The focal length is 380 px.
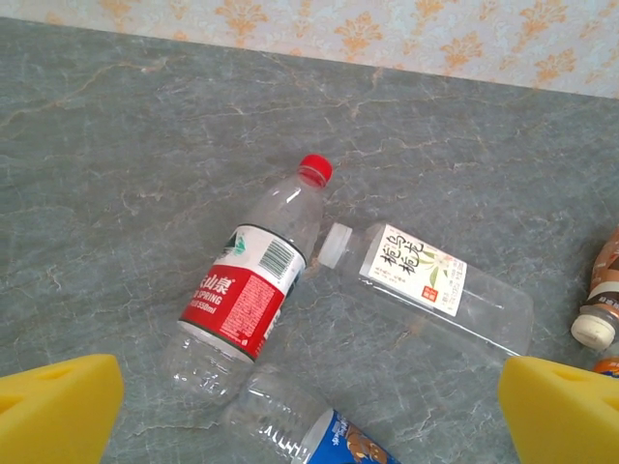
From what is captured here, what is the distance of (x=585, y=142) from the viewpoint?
0.521m

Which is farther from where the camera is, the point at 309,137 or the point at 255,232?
the point at 309,137

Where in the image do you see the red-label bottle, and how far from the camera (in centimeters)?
(242, 290), 27.9 centimeters

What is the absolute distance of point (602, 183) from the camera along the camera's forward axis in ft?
1.617

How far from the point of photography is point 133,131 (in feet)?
1.268

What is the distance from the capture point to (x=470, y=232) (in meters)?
0.416

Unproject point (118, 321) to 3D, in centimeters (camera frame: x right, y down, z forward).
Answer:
(-15.2, 7.2, 30.8)

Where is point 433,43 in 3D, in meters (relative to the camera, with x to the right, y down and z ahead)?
(0.165, -0.242, 0.484)

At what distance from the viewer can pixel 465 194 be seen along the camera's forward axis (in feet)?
1.436

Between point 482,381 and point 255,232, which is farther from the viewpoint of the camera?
point 482,381

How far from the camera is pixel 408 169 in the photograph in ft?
1.432

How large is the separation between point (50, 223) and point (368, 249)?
27.9 cm

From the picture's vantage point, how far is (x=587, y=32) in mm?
478

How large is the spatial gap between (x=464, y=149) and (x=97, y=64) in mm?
437

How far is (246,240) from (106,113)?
0.732ft

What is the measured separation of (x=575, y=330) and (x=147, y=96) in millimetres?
504

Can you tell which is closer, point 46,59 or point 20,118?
point 20,118

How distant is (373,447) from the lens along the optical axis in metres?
0.267
